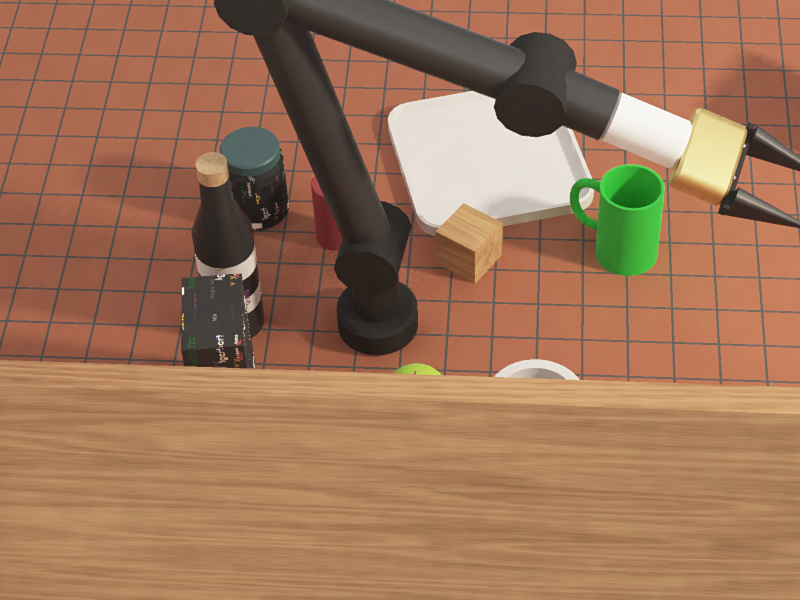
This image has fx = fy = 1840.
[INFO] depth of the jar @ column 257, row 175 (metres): 1.93
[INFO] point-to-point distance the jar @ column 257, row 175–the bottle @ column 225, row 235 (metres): 0.17
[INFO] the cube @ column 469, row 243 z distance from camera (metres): 1.90
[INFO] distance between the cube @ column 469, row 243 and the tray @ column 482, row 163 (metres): 0.17
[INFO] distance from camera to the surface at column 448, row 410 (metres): 1.10
